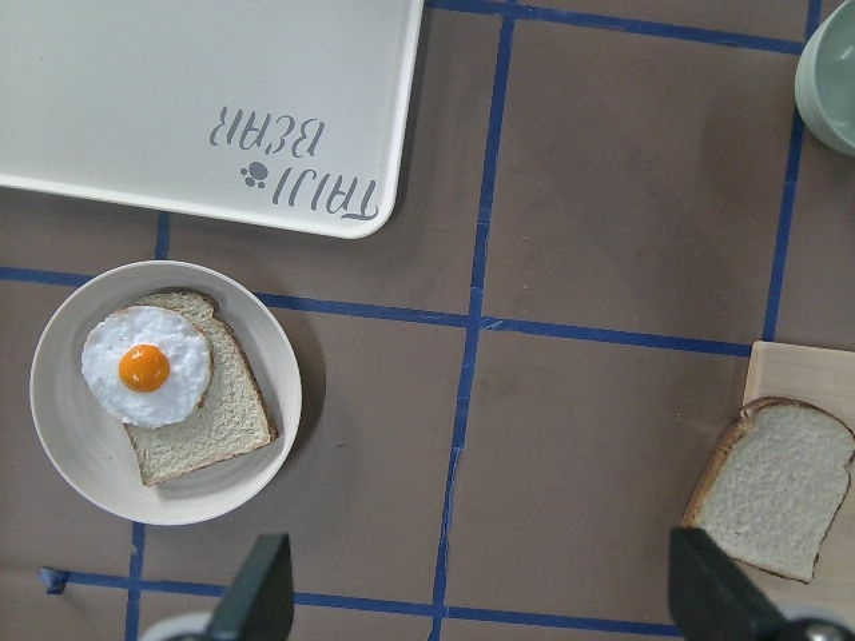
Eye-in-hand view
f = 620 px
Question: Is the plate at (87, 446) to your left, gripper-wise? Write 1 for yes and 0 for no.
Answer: 1

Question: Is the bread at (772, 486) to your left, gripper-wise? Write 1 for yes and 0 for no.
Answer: 0

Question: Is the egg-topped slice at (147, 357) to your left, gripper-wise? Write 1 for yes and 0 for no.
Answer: 1

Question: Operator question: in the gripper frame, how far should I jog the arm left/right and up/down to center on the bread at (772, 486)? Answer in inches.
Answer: 10.0 to the right; 4.0 down

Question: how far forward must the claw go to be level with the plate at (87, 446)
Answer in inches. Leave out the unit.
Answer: 12.2

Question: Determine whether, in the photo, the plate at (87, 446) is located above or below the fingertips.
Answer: above

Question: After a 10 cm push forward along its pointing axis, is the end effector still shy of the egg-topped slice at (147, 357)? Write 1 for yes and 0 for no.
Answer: 1

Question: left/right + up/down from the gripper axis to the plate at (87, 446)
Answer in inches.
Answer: 10.9 to the left; 2.7 down

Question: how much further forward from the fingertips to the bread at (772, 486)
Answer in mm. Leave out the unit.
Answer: 313

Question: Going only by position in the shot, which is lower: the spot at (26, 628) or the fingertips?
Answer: the spot at (26, 628)

